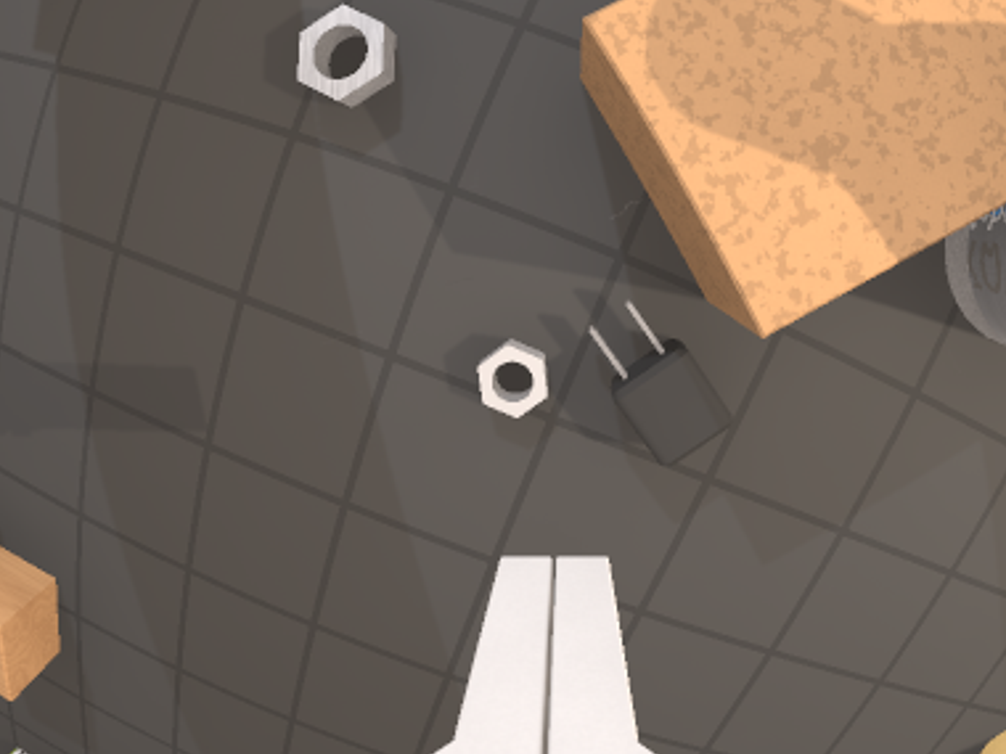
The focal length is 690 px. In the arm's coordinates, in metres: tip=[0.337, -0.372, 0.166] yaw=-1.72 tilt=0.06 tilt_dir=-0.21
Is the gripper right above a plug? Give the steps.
Plug: at (668, 398)
Where the gripper would land: (563, 433)
Gap right in the picture ≈ 0.030 m
Gap up in the picture ≈ 0.018 m
Picture right, in the arm's axes = (cos(yaw), sin(yaw)) = (cos(-1.72), sin(-1.72)) = (-0.149, -0.989)
Picture up, in the arm's axes = (-sin(yaw), cos(yaw)) = (0.989, -0.149)
Move = gap right × picture right + gap up × picture up = 0.030 × (-0.149, -0.989) + 0.018 × (0.989, -0.149) = (0.013, -0.032) m
Target = tip + move = (0.337, -0.372) + (0.013, -0.032) = (0.350, -0.404) m
Distance to move = √(0.013² + (-0.032)²) = 0.035 m
Lined up (within 0.02 m)? 0.035 ≥ 0.02, so no
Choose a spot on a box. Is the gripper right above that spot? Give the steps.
Box: at (864, 85)
Where the gripper would land: (563, 433)
Gap right in the picture ≈ 0.065 m
Gap up in the picture ≈ 0.099 m
Picture right, in the arm's axes = (cos(yaw), sin(yaw)) = (cos(-1.72), sin(-1.72)) = (-0.149, -0.989)
Picture up, in the arm's axes = (-sin(yaw), cos(yaw)) = (0.989, -0.149)
Move = gap right × picture right + gap up × picture up = 0.065 × (-0.149, -0.989) + 0.099 × (0.989, -0.149) = (0.088, -0.079) m
Target = tip + move = (0.337, -0.372) + (0.088, -0.079) = (0.425, -0.451) m
Distance to move = √(0.088² + (-0.079)²) = 0.118 m
Lined up (within 0.02 m)? 0.118 ≥ 0.02, so no
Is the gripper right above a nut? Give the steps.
Nut: at (504, 395)
Where the gripper would land: (563, 433)
Gap right in the picture ≈ -0.017 m
Gap up in the picture ≈ 0.015 m
Picture right, in the arm's axes = (cos(yaw), sin(yaw)) = (cos(-1.72), sin(-1.72)) = (-0.149, -0.989)
Picture up, in the arm's axes = (-sin(yaw), cos(yaw)) = (0.989, -0.149)
Move = gap right × picture right + gap up × picture up = -0.017 × (-0.149, -0.989) + 0.015 × (0.989, -0.149) = (0.017, 0.015) m
Target = tip + move = (0.337, -0.372) + (0.017, 0.015) = (0.354, -0.357) m
Distance to move = √(0.017² + 0.015²) = 0.023 m
Lined up (within 0.02 m)? 0.023 ≥ 0.02, so no
